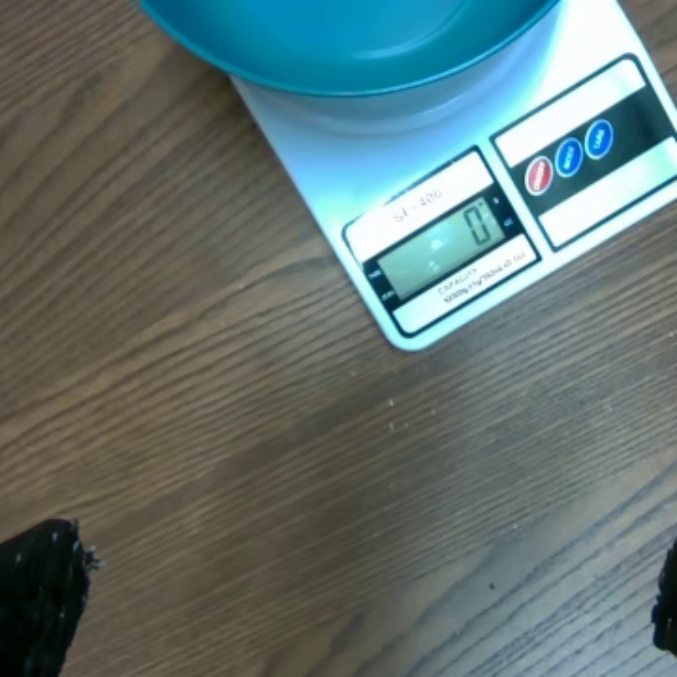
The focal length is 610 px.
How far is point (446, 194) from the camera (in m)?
0.256
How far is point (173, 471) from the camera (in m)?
0.289
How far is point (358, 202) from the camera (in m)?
0.257
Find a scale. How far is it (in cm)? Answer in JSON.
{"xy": [476, 175], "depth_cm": 25.5}
